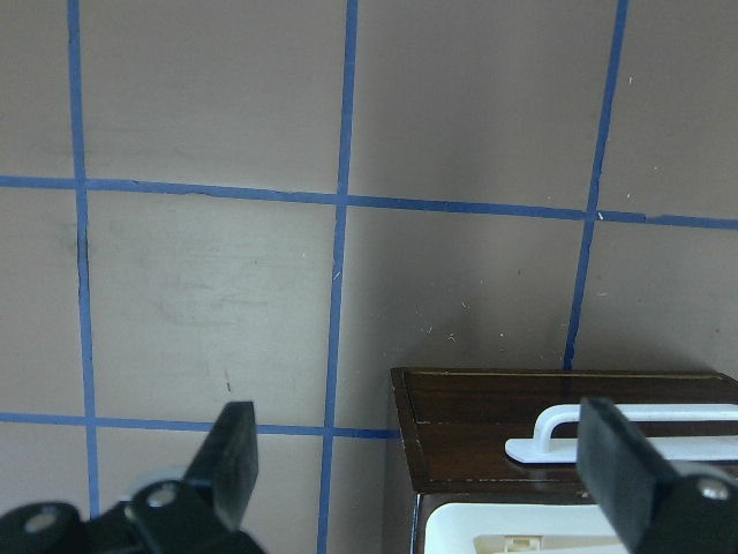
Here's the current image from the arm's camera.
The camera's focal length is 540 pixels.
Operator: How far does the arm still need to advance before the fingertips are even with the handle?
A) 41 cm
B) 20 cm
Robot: B
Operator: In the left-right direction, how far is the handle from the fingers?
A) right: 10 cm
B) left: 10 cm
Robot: A
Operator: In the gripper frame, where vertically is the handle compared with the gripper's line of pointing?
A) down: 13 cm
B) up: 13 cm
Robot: A
